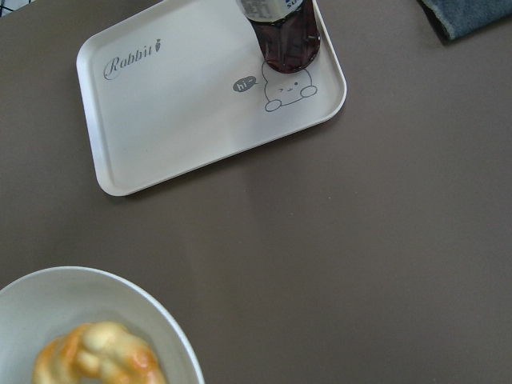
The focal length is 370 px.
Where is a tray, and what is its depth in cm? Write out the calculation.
Position in the image: (185, 103)
Opposite edges: (85, 120), (326, 30)
Size in the image = sqrt((326 - 85)^2 + (120 - 30)^2) = 257 px
Actual size: about 30.9 cm
Distance from the camera = focal length * actual size / size in the image = 370 * 30.9 / 257 = 44.5 cm
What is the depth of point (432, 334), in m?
0.336
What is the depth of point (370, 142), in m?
0.377
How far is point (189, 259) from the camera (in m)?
0.410
